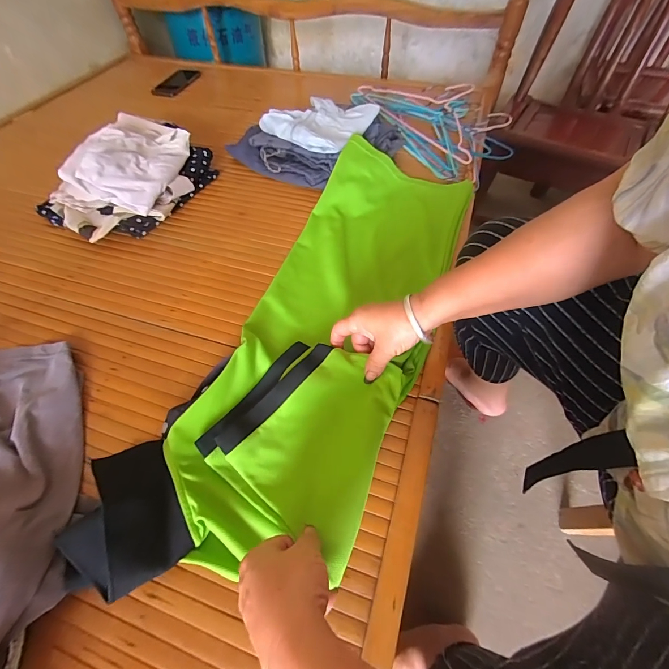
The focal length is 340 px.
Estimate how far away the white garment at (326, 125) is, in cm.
66.2
